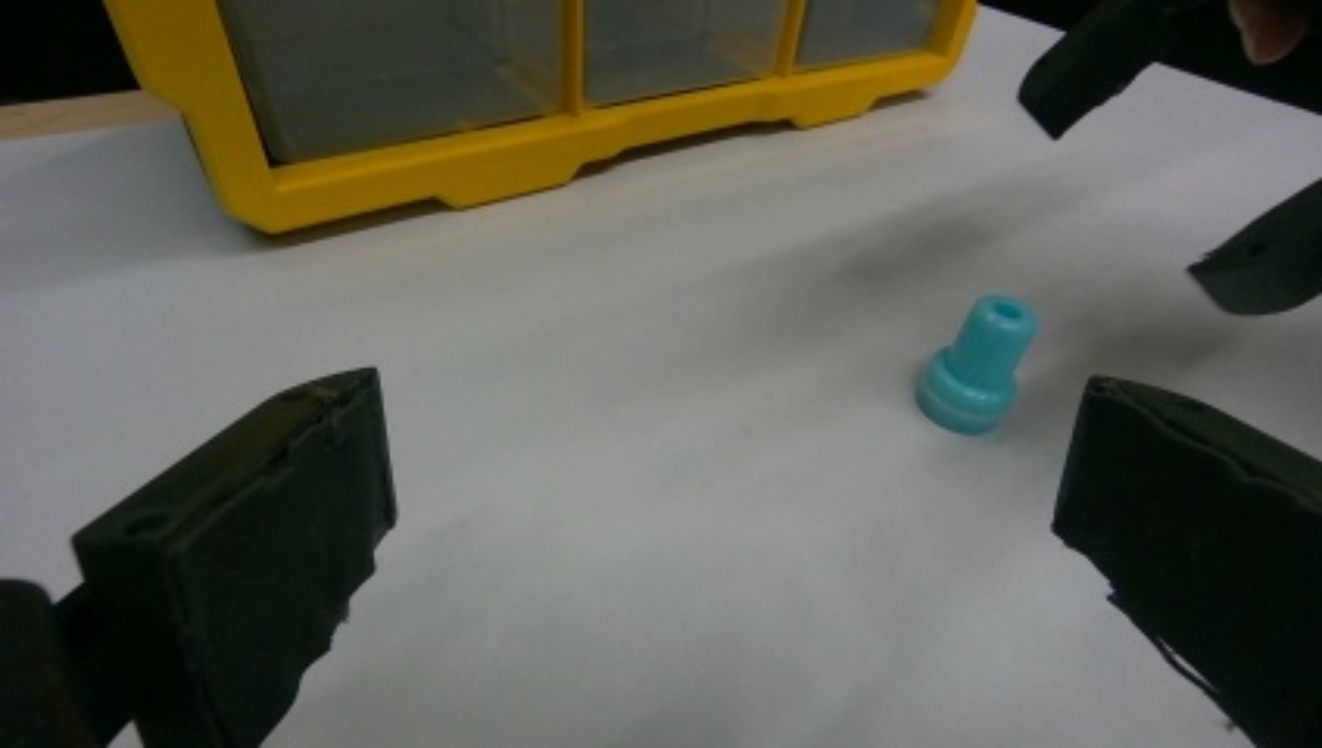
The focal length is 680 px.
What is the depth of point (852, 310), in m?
0.243
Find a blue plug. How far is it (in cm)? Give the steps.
Location: (964, 384)
Opposite edges: (948, 426), (1011, 300)
Span in the image = √((1011 − 948)² + (426 − 300)²) = 141 px
Physical span ≈ 4.0 cm
Depth = focal length × physical span / span in the image = 680 × 4.0 / 141 = 19.3 cm
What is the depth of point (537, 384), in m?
0.201
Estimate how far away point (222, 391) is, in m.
0.188
